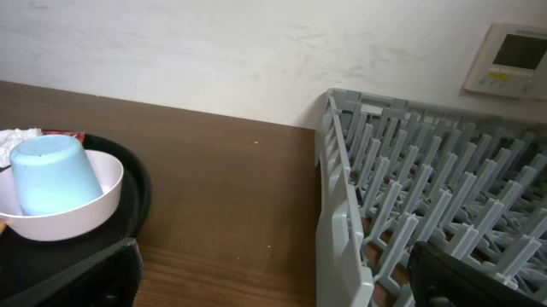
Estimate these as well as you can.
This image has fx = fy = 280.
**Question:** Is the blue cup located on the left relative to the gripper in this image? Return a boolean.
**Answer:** True

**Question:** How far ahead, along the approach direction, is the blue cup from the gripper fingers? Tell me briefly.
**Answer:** Roughly 0.152 m.

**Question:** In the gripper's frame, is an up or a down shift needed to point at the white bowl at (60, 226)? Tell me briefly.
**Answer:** You'd move down.

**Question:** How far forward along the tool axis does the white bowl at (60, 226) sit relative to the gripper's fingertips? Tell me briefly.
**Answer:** 0.139 m forward.

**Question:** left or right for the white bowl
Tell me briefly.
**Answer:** Left, judging by the image.

